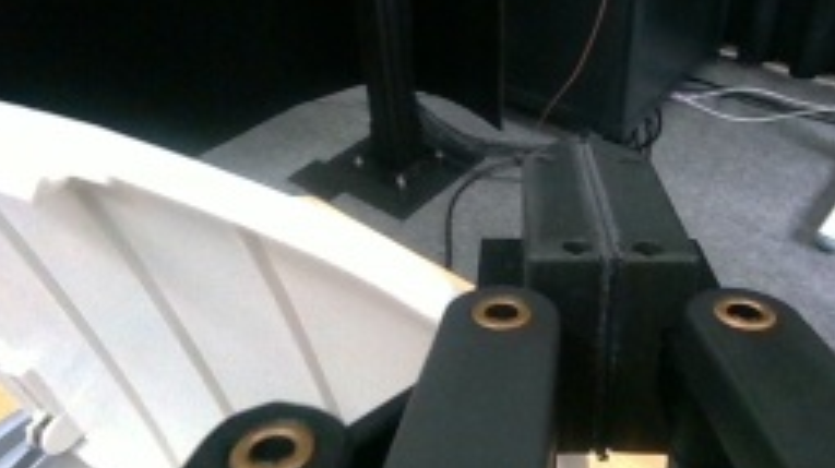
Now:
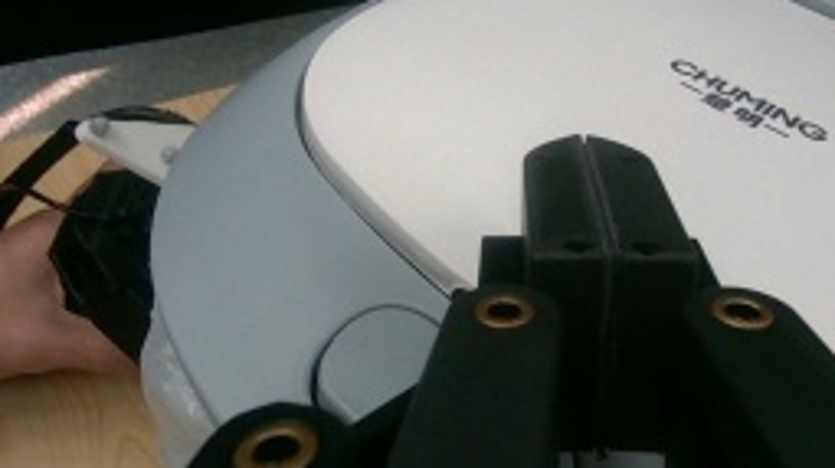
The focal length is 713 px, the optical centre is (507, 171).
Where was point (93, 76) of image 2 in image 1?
out of view
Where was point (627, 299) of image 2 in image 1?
moved
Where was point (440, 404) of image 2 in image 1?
on the gripper
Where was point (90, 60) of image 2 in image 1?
out of view
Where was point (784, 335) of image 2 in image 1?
on the gripper
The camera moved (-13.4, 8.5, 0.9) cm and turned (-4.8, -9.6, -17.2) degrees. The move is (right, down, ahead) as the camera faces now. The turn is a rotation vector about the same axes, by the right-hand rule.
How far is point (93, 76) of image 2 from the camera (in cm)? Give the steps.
Match in image 1: out of view, so can't triangulate
Depth ~ 134.9 cm
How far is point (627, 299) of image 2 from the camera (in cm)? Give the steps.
Match in image 1: it moved, so can't triangulate
Depth ~ 8.2 cm
